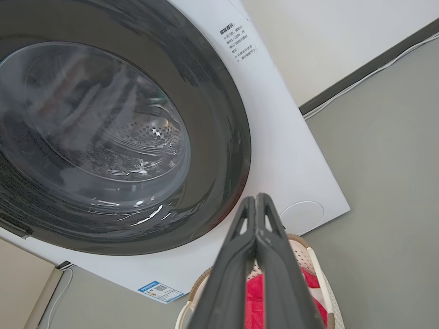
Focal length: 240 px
Operator: What's the z-distance of the basket near (316, 270) from the camera, in cm?
Robot: 35.0 cm
Operator: What's the camera depth reading for point (256, 92), in cm?
Robot: 37.8 cm
Operator: depth of point (213, 70)
I need it in cm.
Robot: 32.0 cm
Operator: Calculate the distance from the basket near (316, 270) to point (258, 154). I need it in cm.
Robot: 22.2 cm
